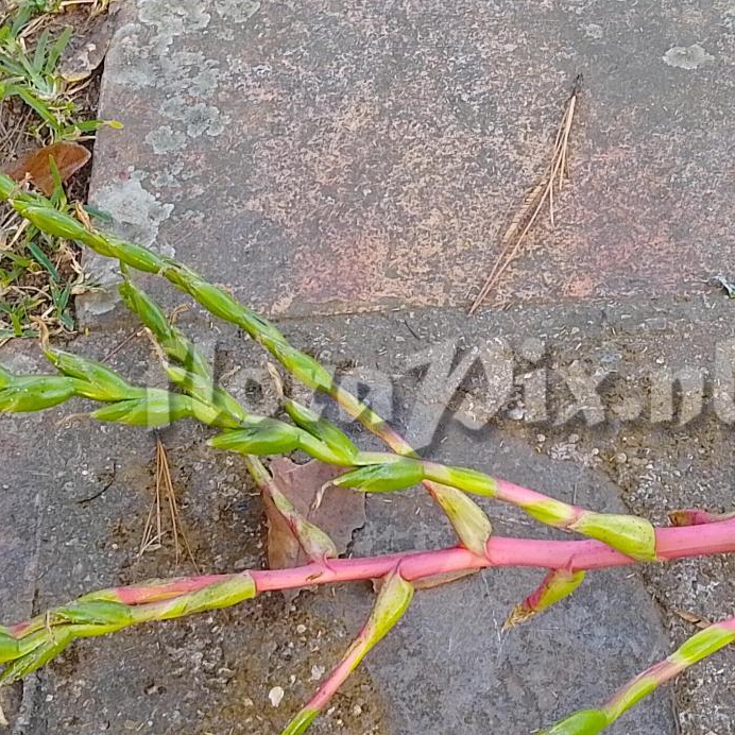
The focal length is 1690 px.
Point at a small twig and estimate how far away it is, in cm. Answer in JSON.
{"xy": [532, 203], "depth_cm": 85.5}
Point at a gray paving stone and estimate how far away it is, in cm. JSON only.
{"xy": [473, 101], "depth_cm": 89.5}
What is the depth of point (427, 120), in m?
0.89
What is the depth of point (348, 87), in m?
0.91
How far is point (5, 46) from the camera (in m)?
0.93
